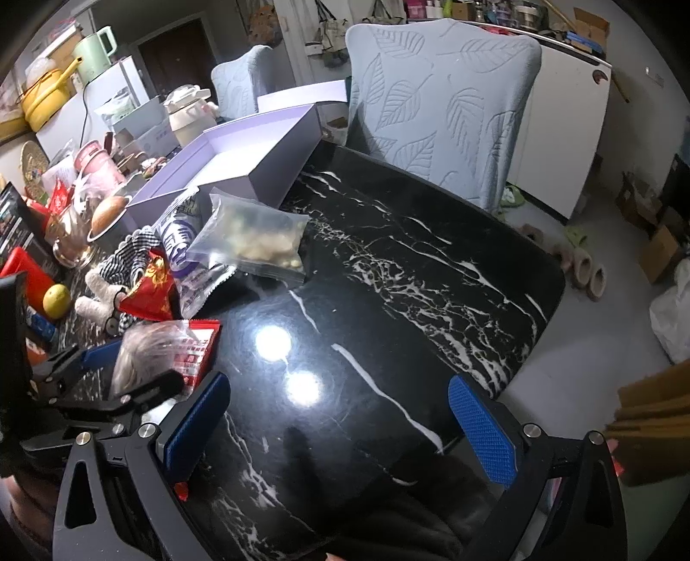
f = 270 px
Question: how much further is the bench located at (410, 280) than the spot at (312, 476) from the cam
Answer: 6.2 cm

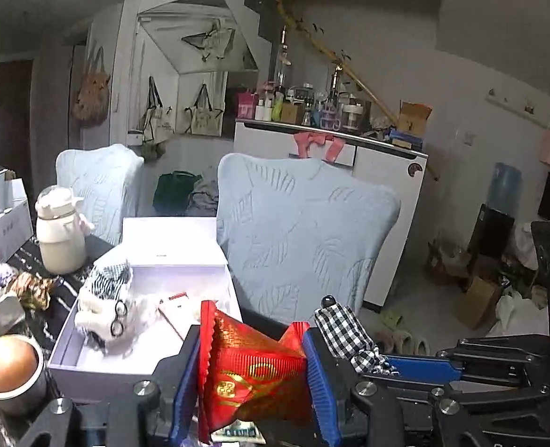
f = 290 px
Question: how much further is the spot at (55, 249) than the scrunchie located at (340, 333) from the cam
Answer: 25.3 cm

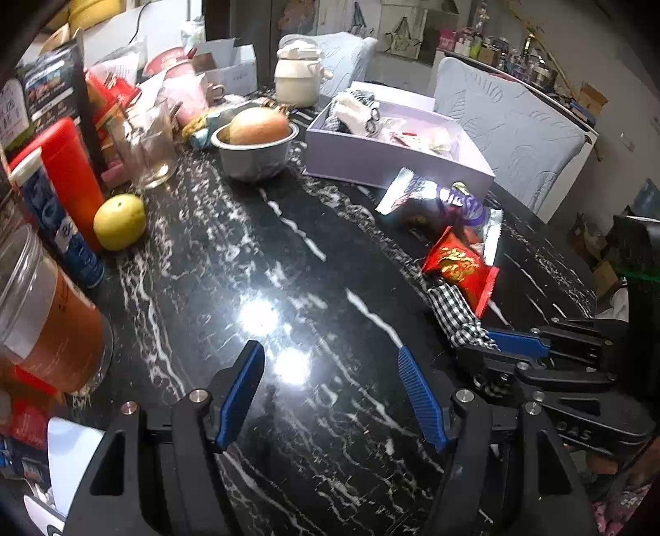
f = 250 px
Question: how much further is the metal bowl located at (254, 156) than the yellow fruit located at (120, 222) from the cam
Answer: 5.9 cm

